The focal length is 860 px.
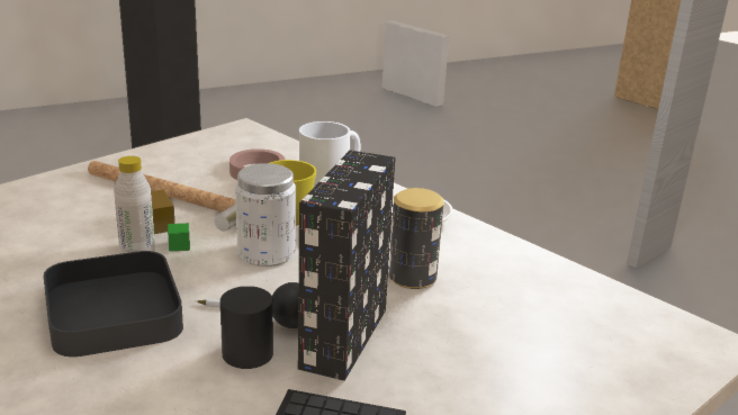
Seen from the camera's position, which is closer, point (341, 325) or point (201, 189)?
point (341, 325)

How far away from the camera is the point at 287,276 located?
3.843 ft

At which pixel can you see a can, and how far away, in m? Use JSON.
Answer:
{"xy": [415, 237], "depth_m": 1.118}

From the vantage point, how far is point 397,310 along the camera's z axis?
1106 millimetres

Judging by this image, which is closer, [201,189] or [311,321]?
[311,321]

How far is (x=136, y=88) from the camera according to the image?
9.279 ft

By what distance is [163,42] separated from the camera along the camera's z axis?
267.0 centimetres

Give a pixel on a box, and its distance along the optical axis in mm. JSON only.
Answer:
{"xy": [343, 262], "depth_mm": 903}

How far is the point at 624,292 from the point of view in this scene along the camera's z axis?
1174 mm

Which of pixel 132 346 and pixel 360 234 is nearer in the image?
pixel 360 234

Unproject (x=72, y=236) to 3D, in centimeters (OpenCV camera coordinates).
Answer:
(-43.5, 4.3, 124.4)

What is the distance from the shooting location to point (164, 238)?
1251 millimetres

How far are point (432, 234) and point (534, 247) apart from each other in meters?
0.23

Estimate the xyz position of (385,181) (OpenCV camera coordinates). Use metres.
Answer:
(0.018, -0.029, 0.985)

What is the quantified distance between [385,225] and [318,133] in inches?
17.38

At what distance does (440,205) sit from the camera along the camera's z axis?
1117 mm

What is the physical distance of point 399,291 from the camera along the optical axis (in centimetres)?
114.8

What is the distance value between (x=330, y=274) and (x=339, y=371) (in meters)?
0.12

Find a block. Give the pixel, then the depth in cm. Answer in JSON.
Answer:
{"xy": [179, 236], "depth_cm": 121.0}

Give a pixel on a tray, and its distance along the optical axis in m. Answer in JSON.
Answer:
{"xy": [111, 303], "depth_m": 1.083}

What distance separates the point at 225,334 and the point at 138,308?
0.17 metres
